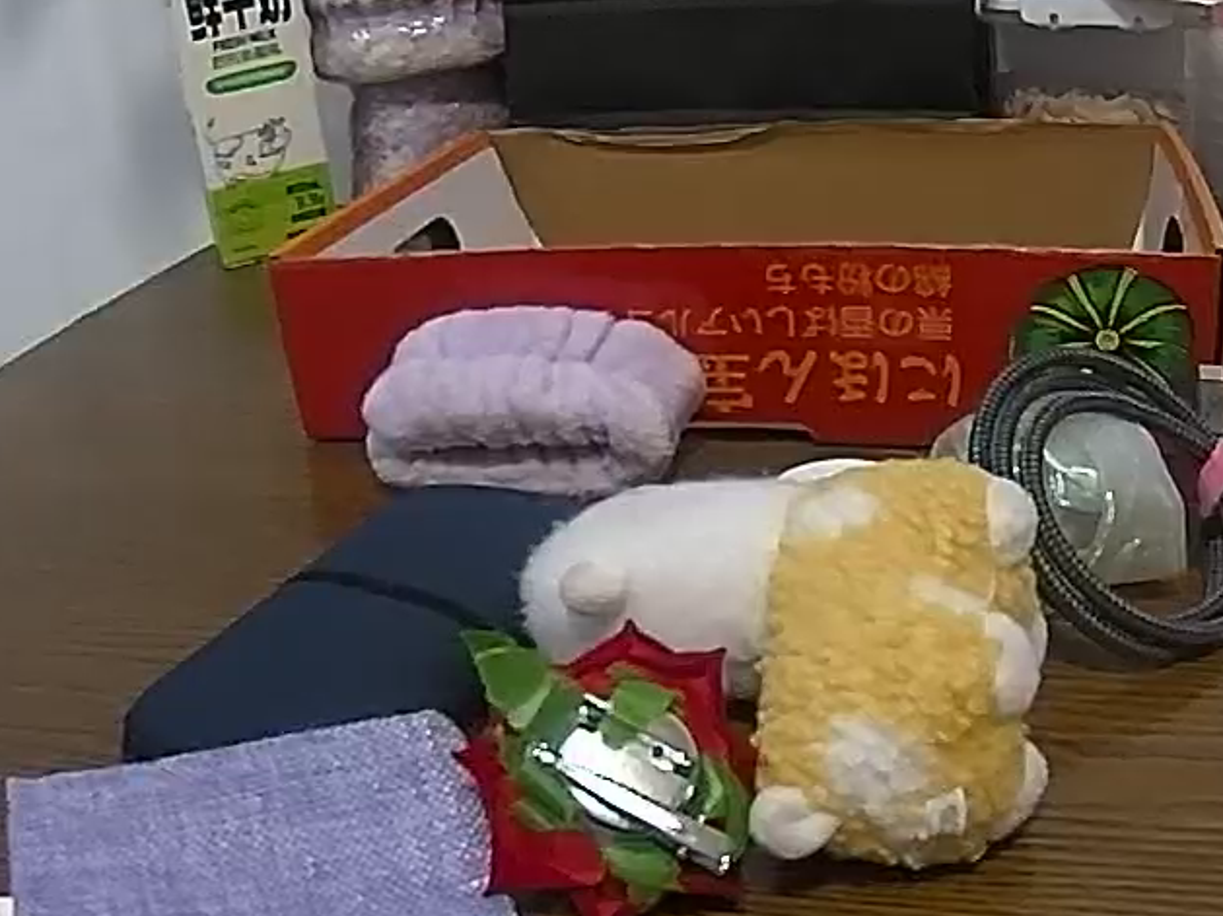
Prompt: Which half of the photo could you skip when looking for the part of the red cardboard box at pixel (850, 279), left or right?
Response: Left

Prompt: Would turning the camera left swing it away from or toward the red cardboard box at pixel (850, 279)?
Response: Away from

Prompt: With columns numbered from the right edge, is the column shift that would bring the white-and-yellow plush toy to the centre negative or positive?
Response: Positive

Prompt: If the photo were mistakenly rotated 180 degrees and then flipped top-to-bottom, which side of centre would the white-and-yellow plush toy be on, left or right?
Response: Left

